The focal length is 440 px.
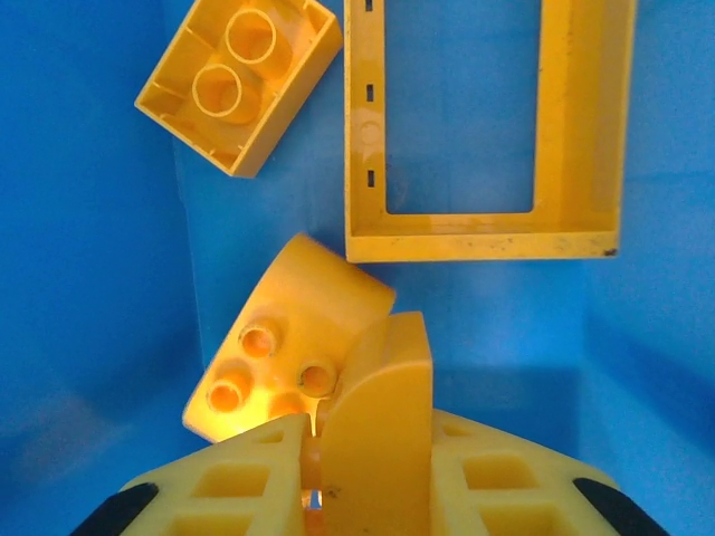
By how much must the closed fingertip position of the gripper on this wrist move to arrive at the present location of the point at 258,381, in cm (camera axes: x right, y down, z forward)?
(-2.5, -0.8, 1.2)

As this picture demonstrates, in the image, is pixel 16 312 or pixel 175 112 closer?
pixel 16 312

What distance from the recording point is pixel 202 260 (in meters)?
0.143

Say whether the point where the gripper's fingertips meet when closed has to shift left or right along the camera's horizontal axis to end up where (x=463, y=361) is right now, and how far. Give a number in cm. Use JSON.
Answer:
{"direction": "right", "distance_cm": 3.3}

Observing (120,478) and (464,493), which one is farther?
(120,478)

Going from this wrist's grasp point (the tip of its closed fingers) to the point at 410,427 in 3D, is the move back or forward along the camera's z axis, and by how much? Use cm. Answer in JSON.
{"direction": "back", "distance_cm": 2.2}

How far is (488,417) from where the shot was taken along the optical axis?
5.68 inches

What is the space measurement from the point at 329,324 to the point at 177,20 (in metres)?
0.104

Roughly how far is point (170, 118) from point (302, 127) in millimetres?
37

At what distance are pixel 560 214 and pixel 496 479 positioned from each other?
0.081 metres

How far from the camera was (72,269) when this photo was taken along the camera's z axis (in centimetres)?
9.6

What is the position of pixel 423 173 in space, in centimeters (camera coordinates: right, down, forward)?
(2.0, -2.9, 13.3)

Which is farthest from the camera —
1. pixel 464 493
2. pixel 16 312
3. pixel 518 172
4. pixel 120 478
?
pixel 518 172

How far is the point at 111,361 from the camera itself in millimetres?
107

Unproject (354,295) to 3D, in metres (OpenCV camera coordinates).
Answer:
(-0.001, 0.006, 0.105)

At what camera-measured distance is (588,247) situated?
0.334ft

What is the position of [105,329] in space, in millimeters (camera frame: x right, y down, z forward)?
(-62, 15, 106)

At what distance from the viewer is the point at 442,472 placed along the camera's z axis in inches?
2.57

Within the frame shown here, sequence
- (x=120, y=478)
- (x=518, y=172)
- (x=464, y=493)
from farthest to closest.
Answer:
(x=518, y=172) > (x=120, y=478) > (x=464, y=493)

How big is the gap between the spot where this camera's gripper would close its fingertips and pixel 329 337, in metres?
0.023

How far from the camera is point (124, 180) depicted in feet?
0.374

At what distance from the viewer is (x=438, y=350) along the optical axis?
0.141 metres

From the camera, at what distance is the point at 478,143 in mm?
130

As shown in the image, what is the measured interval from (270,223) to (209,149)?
0.031 metres

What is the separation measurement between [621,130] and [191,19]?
10.8cm

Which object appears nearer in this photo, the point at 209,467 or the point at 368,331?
the point at 209,467
